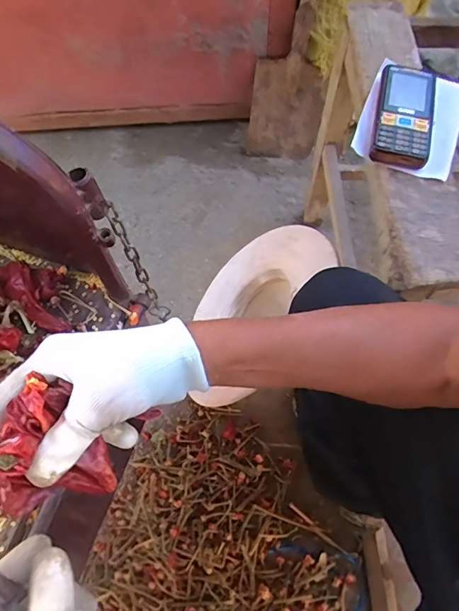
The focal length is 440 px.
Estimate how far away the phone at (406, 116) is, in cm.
47.2
